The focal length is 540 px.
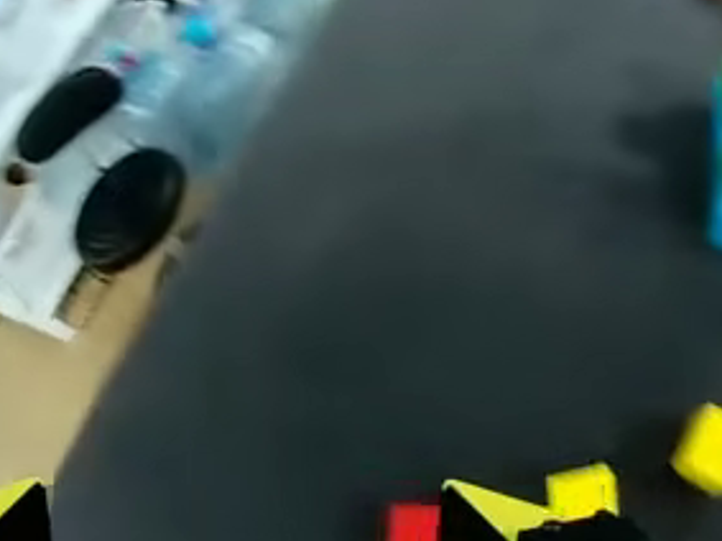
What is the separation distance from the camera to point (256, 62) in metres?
1.152

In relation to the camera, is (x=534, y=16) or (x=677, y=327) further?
(x=534, y=16)

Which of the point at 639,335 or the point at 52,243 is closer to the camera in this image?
the point at 639,335

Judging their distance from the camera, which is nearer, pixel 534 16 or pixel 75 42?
pixel 534 16

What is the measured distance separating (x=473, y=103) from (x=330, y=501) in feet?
0.932

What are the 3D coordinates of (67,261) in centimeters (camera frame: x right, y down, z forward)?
(-85.2, -3.2, 140.6)

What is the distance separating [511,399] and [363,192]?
0.175 meters

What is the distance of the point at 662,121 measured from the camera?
314mm

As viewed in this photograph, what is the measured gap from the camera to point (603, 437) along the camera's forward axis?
0.833ft

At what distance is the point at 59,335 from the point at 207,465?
1.399 metres

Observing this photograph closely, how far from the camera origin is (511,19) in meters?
0.398

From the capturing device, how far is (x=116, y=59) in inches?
48.24

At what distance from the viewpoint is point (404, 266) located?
33.9 cm

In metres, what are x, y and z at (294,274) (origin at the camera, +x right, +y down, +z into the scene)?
(-0.045, 0.003, 0.364)

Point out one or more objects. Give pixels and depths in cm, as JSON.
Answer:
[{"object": "red cube", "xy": [409, 537], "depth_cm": 23.8}]

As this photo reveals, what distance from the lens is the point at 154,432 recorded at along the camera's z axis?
1.140ft

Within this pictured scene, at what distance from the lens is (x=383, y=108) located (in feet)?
1.319

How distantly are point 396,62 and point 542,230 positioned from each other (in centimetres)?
19.5
